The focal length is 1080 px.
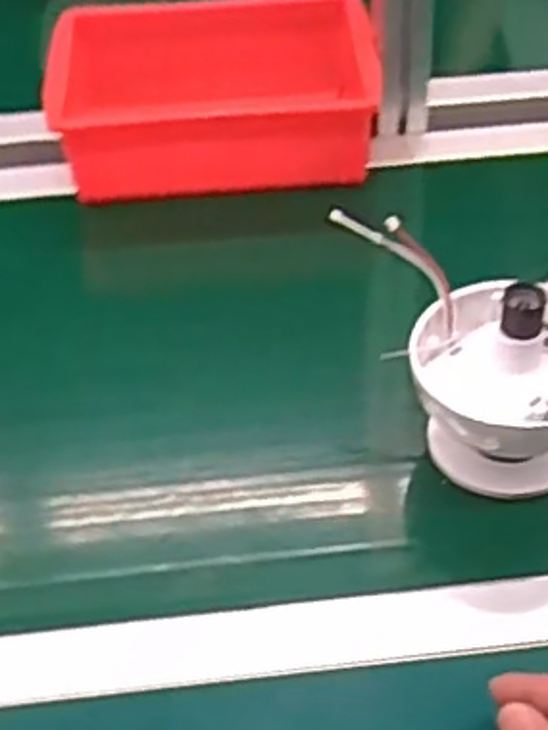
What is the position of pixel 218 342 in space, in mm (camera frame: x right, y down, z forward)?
(-46, -17, 910)

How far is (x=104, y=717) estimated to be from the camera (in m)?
0.531

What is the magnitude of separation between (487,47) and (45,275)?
1.978 ft

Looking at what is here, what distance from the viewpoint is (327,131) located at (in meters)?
0.813

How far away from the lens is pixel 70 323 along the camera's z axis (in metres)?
0.868

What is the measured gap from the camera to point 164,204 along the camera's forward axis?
86.0 centimetres

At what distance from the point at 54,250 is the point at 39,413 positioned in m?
0.142

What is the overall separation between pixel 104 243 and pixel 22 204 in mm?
68

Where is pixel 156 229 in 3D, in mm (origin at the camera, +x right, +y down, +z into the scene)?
(-91, -104, 866)

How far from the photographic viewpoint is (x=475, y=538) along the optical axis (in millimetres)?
675

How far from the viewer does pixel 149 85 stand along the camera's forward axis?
3.067 ft

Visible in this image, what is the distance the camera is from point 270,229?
2.898 feet

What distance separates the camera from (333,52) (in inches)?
36.47

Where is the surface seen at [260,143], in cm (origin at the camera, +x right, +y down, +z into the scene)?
(-0.9, -16.1, 82.1)

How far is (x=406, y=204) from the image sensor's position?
0.909m
